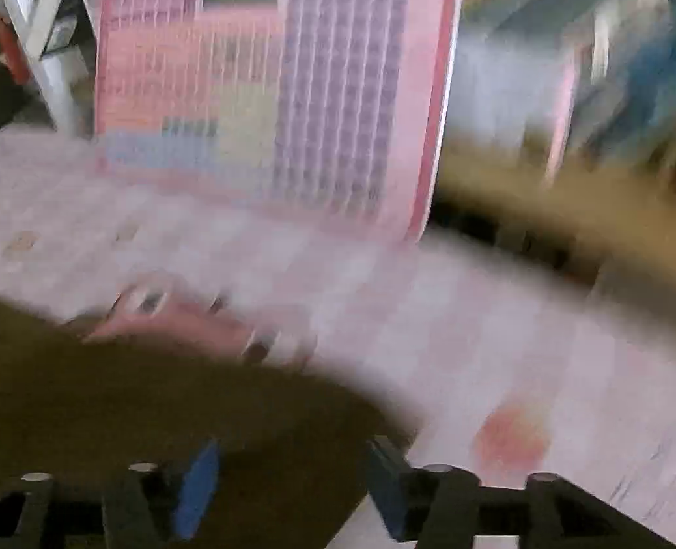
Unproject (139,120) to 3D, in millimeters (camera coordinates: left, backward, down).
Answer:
(162, -371, -134)

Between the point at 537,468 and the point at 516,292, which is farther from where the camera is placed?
the point at 516,292

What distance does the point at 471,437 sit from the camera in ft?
0.737

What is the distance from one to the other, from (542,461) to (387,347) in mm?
104

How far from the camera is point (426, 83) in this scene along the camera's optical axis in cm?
27.3

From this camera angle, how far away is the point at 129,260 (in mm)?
329

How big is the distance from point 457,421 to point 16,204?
442 mm

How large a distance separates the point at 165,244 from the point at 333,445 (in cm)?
19.9

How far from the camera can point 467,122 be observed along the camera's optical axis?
308 millimetres

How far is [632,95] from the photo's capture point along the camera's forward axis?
26.0cm

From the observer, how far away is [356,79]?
0.955ft

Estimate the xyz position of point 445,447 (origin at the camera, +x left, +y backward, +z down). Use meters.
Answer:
(-0.053, -0.222, 0.082)

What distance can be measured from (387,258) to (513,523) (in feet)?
0.785

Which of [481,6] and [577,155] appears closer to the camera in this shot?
[481,6]

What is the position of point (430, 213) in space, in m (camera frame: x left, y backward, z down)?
(-0.062, -0.322, -0.041)

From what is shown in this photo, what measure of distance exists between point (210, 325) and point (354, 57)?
189 mm

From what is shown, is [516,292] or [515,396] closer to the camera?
[515,396]

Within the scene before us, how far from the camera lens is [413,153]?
29.1 cm

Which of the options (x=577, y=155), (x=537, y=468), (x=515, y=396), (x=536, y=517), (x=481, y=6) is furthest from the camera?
(x=577, y=155)

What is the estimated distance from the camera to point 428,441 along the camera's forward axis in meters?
0.225

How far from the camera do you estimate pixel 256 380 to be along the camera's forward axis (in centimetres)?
24.4

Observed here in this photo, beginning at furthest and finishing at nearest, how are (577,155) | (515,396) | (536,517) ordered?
(577,155) → (515,396) → (536,517)

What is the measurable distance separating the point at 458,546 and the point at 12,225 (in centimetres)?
46.4
